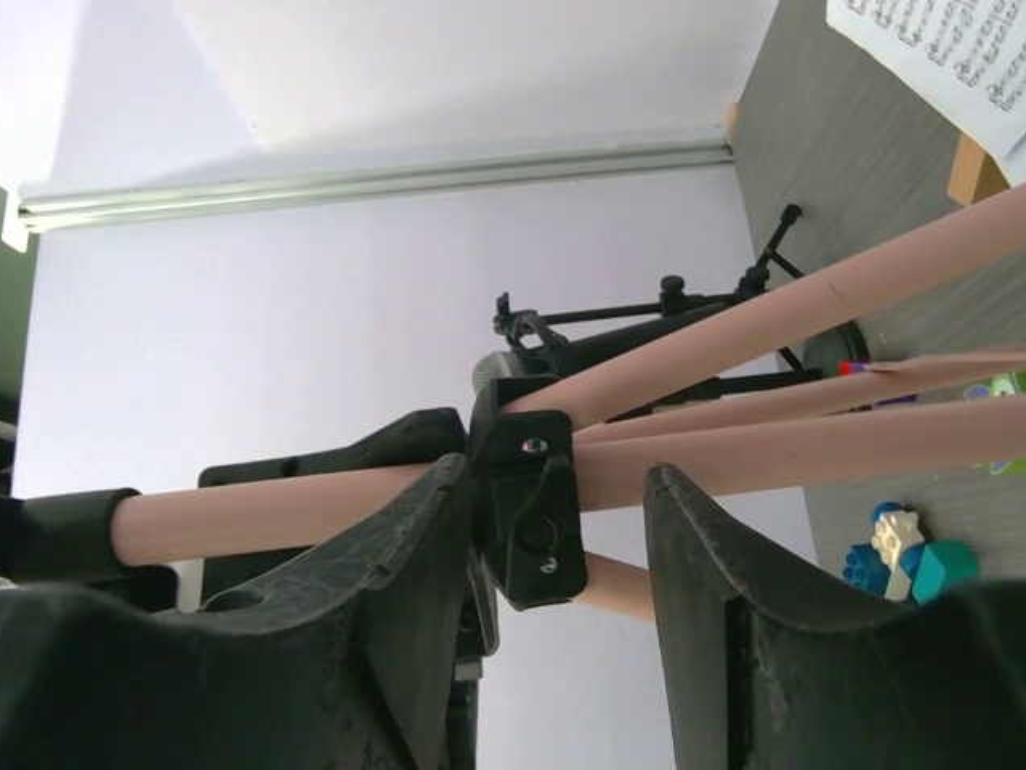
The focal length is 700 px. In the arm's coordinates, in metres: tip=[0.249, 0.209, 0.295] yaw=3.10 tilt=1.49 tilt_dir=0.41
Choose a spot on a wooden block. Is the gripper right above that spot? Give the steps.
Wooden block: at (977, 180)
Going straight down, the gripper lands: right of the image
Error right in the image ≈ -0.171 m
Error up in the image ≈ -0.197 m
Image right, in the arm's axes = (cos(yaw), sin(yaw)) = (cos(3.10), sin(3.10)) = (-0.999, 0.042)
Image up, in the arm's axes = (-sin(yaw), cos(yaw)) = (-0.042, -0.999)
Move = error right · image right + error up · image up = -0.171 · (-0.999, 0.042) + (-0.197) · (-0.042, -0.999) = (0.179, 0.190) m
Goal = tip + move = (0.249, 0.209) + (0.179, 0.190) = (0.428, 0.399) m
Length of the move = √(0.179² + 0.190²) = 0.261 m
Lined up (within 0.02 m)? 0.261 ≥ 0.02, so no
